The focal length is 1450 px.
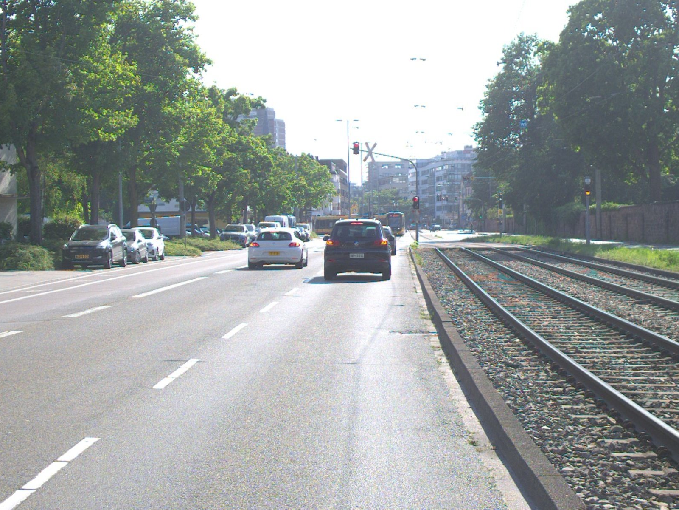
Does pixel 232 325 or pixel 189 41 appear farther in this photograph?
pixel 189 41

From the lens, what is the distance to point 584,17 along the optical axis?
254 feet

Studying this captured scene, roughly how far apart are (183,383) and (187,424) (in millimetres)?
2784

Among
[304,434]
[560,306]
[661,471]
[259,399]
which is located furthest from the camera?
[560,306]

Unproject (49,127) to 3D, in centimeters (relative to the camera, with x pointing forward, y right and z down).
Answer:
(5771, -1154, -503)

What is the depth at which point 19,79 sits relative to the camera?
5589 centimetres

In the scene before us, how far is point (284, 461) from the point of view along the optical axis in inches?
375

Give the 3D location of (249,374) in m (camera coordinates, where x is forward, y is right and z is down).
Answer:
(15.04, -0.93, 1.22)

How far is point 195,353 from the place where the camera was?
17.1 m

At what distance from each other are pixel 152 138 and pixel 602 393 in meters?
56.5

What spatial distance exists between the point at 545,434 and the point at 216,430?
97.6 inches

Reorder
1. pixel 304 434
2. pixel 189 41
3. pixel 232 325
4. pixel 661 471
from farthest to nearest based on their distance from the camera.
pixel 189 41, pixel 232 325, pixel 304 434, pixel 661 471

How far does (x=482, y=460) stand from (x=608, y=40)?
69.3 metres

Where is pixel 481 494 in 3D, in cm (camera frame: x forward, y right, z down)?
(849, 83, 139)

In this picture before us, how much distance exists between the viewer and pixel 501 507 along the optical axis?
800 centimetres

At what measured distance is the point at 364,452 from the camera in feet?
32.8

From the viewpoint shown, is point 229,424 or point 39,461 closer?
point 39,461

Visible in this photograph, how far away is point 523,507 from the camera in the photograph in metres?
8.04

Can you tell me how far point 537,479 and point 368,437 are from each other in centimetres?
218

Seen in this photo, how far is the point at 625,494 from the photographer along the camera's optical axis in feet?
27.2

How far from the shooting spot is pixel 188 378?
1453cm

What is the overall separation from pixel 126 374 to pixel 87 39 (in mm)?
46024
